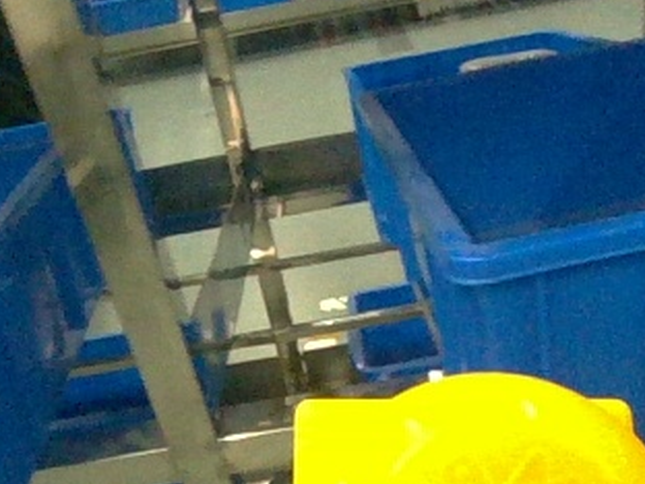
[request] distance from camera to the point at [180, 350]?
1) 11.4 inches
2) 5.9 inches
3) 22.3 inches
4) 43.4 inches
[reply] 3
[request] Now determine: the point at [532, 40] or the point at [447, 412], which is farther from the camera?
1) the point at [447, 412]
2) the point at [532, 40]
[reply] 2
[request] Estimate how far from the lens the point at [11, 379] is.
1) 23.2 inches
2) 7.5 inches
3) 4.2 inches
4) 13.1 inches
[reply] 1
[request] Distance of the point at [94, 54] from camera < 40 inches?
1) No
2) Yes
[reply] 2
